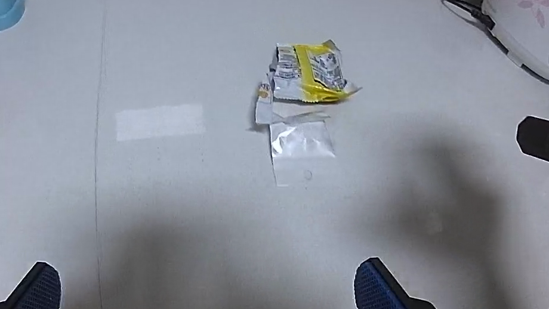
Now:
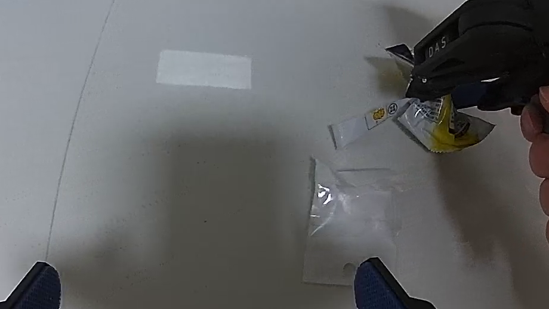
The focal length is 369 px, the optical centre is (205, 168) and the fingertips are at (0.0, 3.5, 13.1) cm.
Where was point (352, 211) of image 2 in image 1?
[299, 137]
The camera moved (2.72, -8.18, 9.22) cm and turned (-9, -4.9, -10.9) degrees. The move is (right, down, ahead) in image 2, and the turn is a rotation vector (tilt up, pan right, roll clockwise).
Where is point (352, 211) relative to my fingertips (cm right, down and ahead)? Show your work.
In image 1: (299, 137)
Lens distortion: small
Corrected for the turn = (299, 137) rotated by (9, 4.9, 10.9) degrees = (346, 99)
Shift in y = 99 - 211 = -112 px
Pixels from centre = 99 - 168 = -69 px
Depth = (focal length * move down - pixels from centre * move ahead) / shift = (369 * (-8.18) - (-69) * 9.22) / (-112) = (-3018.42 - (-636.18)) / (-112) = -2382.24 / (-112) = 21.3 cm
Right of the camera ~ 9.0 cm
Down from the camera ~ 2.7 cm
Offset = (right, down, depth) - fingertips = (9.0, 2.7, 21.3) - (0.0, 3.5, 13.1) = (9.0, -0.8, 8.2) cm
If I closed now, would that point be between the fingertips? no
